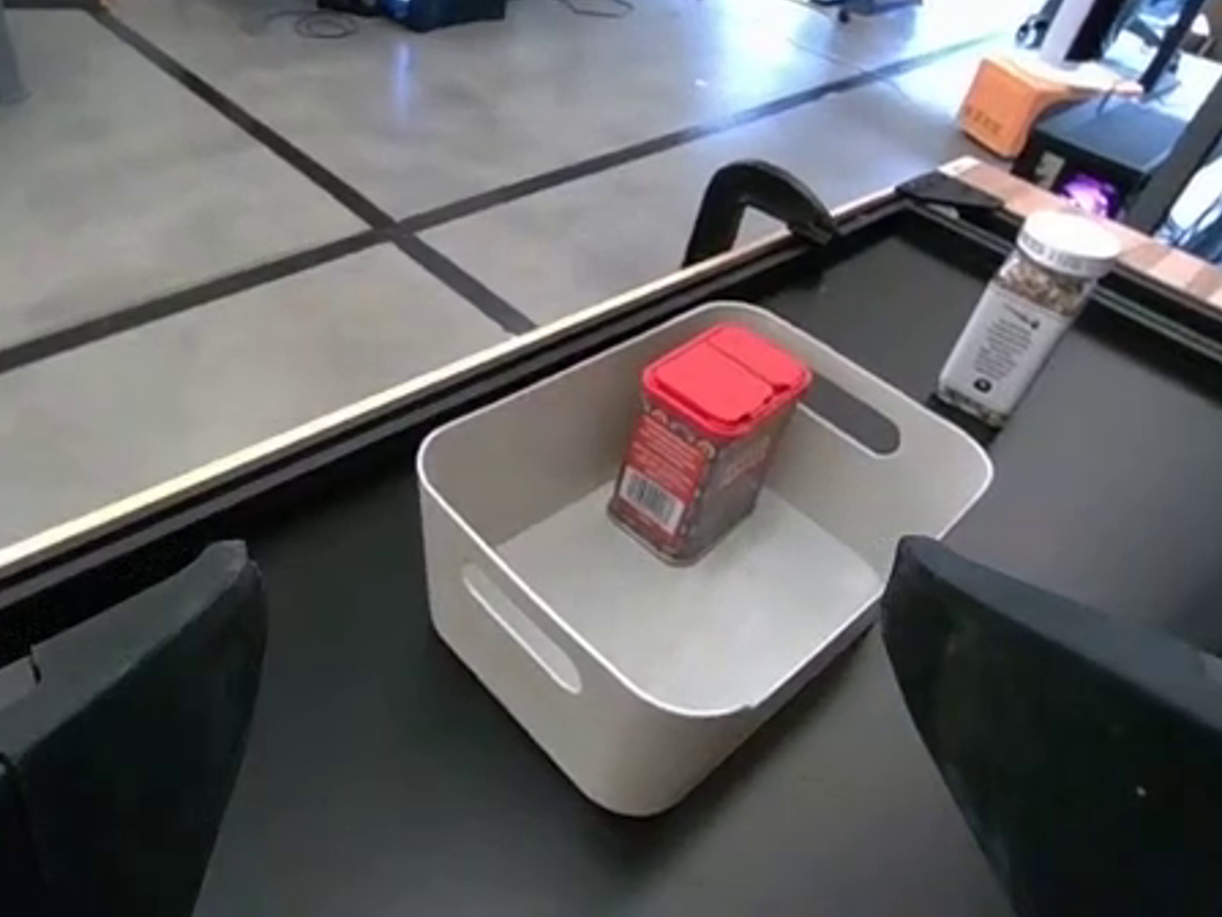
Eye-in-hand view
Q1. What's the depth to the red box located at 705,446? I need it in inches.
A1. Approximately 13.2 in.

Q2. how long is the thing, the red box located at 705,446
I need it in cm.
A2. I'd guess 10.1 cm.

